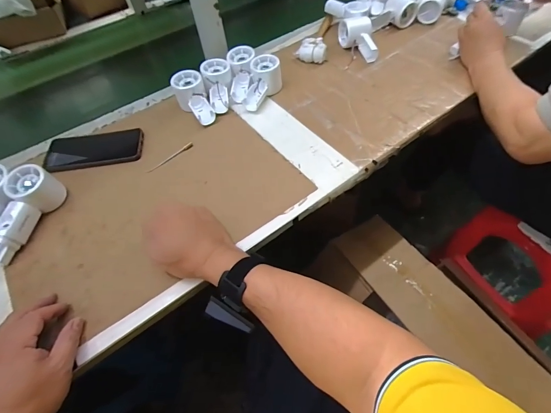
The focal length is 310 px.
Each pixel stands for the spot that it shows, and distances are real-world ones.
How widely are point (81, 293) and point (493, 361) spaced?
2.240ft

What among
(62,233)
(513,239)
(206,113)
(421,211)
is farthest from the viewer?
(421,211)

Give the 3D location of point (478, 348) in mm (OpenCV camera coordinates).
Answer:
(379, 265, 575)

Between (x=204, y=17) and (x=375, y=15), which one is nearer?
(x=204, y=17)

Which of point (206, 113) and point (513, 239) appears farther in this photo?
point (513, 239)

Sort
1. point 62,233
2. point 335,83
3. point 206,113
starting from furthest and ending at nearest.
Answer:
point 335,83 > point 206,113 > point 62,233

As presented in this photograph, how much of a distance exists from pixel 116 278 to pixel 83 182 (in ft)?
0.594

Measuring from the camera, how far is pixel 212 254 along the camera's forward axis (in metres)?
0.391

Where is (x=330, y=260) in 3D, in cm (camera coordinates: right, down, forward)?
(14.0, 13.6, 78.3)

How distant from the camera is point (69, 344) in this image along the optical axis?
367mm

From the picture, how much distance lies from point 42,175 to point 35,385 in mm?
305

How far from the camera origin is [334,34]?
76.1 centimetres

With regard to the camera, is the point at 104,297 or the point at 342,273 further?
the point at 342,273

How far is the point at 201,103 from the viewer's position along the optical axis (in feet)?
2.013

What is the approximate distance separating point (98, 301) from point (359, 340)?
0.353 meters

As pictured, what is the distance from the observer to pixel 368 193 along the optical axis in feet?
4.320

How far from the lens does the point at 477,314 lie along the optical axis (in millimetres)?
622

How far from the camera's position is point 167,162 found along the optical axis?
22.03 inches

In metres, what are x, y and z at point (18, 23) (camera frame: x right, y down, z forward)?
(-0.669, -0.480, 0.828)

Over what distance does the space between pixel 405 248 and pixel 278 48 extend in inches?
22.62

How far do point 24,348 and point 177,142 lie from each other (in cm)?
37.7

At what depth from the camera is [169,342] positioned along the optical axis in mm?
1005

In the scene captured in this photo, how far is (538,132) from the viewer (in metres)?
0.465
